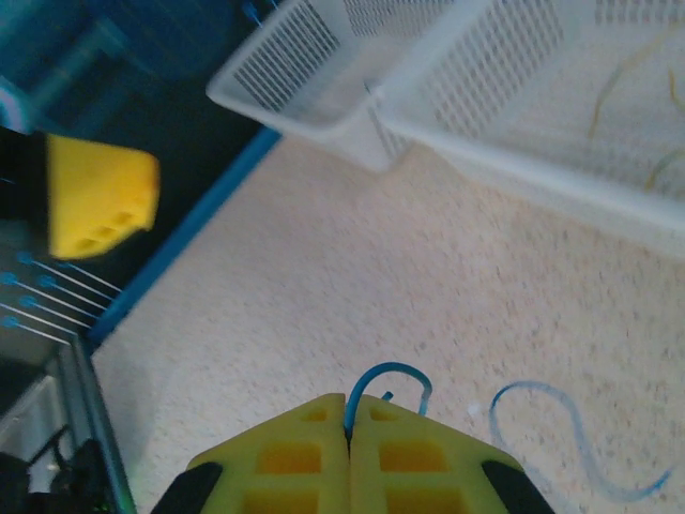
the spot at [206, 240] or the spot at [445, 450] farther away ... The spot at [206, 240]
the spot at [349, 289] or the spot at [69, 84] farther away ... The spot at [69, 84]
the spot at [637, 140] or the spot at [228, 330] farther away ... The spot at [228, 330]
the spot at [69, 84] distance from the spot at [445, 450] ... 620 millimeters
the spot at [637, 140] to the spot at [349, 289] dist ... 270 millimeters
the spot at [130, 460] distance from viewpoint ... 443 millimeters
